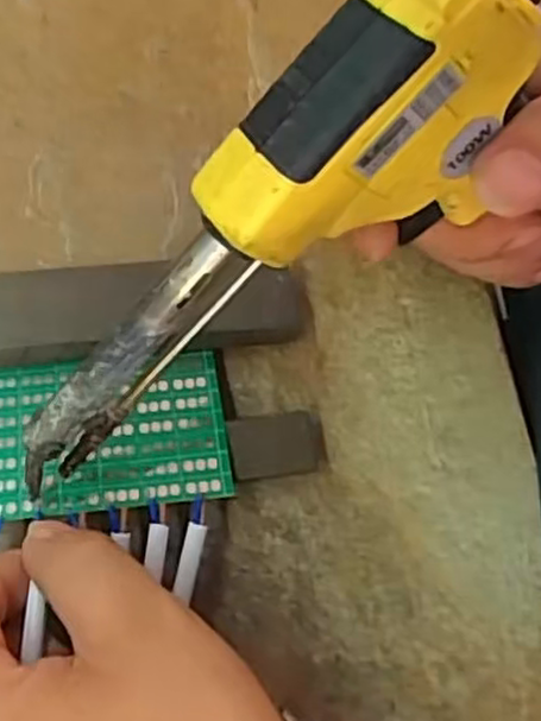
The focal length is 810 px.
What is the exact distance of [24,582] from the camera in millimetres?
238

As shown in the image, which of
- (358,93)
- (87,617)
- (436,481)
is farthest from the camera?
(436,481)

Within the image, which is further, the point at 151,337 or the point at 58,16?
the point at 58,16

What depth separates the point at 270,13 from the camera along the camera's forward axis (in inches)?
12.80

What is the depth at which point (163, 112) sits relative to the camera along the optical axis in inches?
12.20

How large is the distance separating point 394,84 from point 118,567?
143 mm

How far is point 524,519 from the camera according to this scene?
0.304m

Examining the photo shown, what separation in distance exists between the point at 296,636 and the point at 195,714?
0.308 ft

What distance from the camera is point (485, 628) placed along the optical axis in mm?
296

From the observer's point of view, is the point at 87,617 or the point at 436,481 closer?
the point at 87,617

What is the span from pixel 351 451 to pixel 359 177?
0.405 ft

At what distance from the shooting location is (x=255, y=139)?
0.195 metres

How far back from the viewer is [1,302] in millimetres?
270

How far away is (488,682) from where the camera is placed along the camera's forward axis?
293 mm

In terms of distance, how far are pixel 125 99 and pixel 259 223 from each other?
0.146 m

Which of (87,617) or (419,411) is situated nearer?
(87,617)

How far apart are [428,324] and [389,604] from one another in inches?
3.78

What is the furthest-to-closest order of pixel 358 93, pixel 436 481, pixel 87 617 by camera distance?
pixel 436 481
pixel 87 617
pixel 358 93

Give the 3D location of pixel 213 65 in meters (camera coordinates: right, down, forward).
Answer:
(-0.022, -0.120, 0.317)

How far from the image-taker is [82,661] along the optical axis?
200mm

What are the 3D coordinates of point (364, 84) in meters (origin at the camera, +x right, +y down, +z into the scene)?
(0.022, -0.063, 0.182)

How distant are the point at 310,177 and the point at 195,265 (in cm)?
4.0

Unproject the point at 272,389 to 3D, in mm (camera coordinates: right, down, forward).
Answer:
(0, 9, 299)
